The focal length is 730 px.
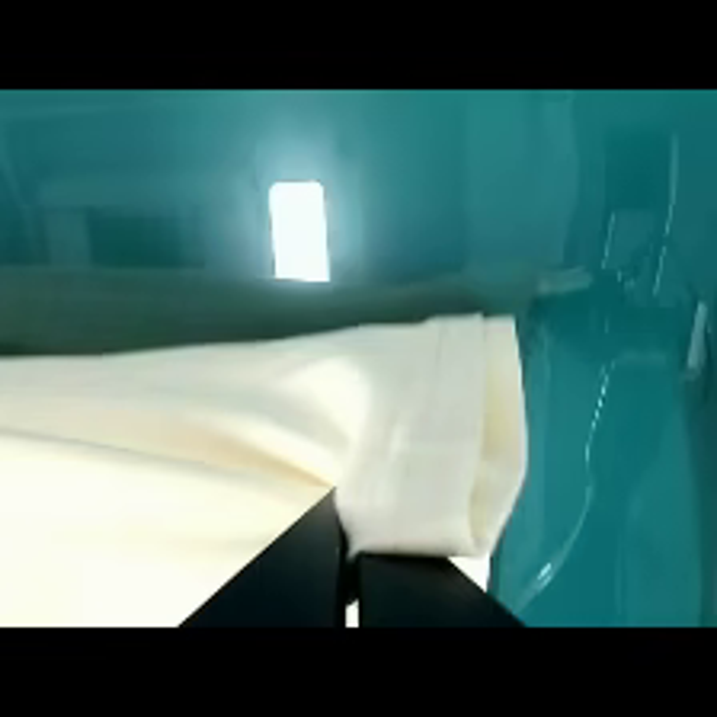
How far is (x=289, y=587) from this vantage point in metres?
0.116

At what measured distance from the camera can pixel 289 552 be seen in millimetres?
129

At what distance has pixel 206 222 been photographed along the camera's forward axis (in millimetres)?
253

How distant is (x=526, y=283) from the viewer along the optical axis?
0.814ft

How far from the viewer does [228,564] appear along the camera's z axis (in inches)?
10.00

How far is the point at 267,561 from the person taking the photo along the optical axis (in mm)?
125
